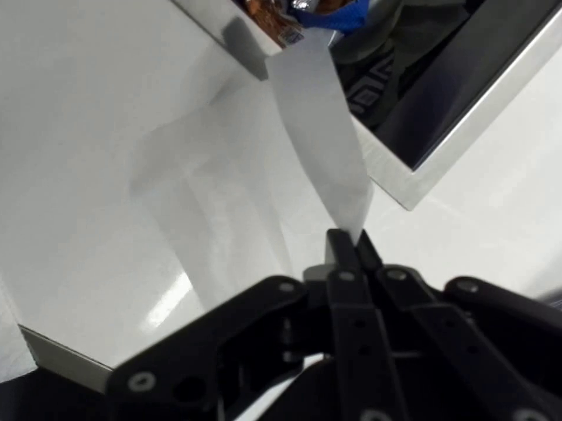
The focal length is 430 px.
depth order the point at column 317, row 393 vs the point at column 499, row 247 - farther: the point at column 499, row 247
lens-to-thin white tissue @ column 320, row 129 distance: 17.9 centimetres
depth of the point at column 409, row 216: 25.9 centimetres
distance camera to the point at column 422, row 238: 26.7 centimetres
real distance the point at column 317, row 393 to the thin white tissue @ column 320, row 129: 11.7 centimetres
